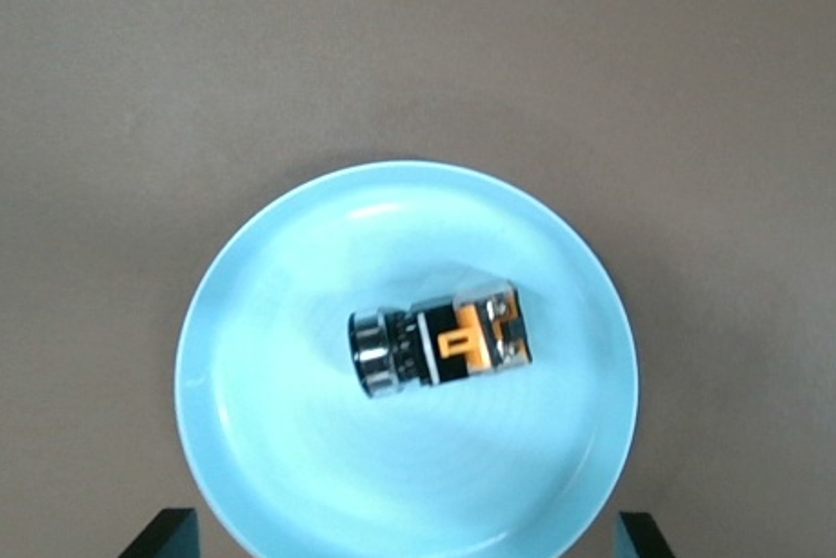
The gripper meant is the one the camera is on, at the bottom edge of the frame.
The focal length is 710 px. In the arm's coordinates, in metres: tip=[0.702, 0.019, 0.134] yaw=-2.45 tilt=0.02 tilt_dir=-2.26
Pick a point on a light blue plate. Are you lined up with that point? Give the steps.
Light blue plate: pixel (418, 498)
Where the gripper would land: (419, 408)
Gap right in the picture ≈ -0.002 m
Gap up in the picture ≈ -0.040 m
Picture right, in the arm's axes = (cos(yaw), sin(yaw)) = (cos(-2.45), sin(-2.45)) = (-0.770, -0.638)
Picture up, in the arm's axes = (-sin(yaw), cos(yaw)) = (0.638, -0.770)
Move = gap right × picture right + gap up × picture up = -0.002 × (-0.770, -0.638) + (-0.040) × (0.638, -0.770) = (-0.024, 0.032) m
Target = tip + move = (0.702, 0.019) + (-0.024, 0.032) = (0.678, 0.051) m
Length of the move = √((-0.024)² + 0.032²) = 0.040 m
Lined up (within 0.02 m)? 0.040 ≥ 0.02, so no
